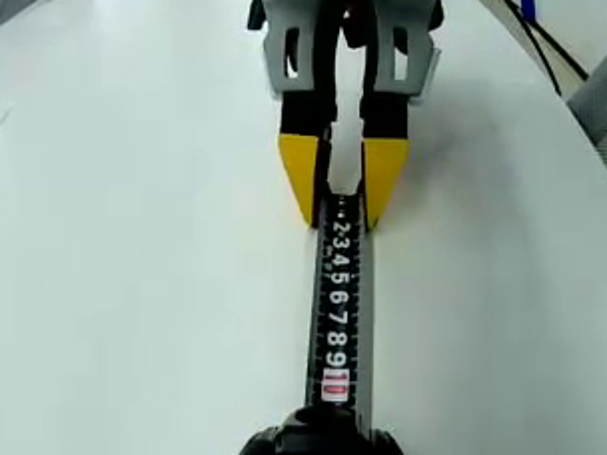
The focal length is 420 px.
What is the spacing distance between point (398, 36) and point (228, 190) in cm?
13.5

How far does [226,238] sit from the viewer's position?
9.21 inches

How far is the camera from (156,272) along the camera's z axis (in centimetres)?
22.3

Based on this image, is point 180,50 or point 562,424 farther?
point 180,50

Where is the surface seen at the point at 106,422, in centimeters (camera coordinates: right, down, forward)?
(-9.4, 8.6, 16.7)

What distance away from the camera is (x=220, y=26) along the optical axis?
0.463 m

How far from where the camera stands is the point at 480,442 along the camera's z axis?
151 millimetres

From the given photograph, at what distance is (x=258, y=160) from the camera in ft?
0.905

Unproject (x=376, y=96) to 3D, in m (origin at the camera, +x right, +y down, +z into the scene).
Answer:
(0.035, -0.066, 0.201)

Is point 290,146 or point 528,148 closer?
point 290,146

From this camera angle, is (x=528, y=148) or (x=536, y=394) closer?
(x=536, y=394)

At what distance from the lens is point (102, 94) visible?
0.381 metres

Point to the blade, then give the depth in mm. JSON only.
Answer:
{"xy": [336, 314], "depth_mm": 192}

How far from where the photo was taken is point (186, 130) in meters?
0.310

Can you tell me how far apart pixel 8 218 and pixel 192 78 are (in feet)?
0.659

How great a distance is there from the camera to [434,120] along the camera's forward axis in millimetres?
298

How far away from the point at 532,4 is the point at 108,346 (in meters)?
3.214

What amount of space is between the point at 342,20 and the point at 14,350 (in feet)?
0.846
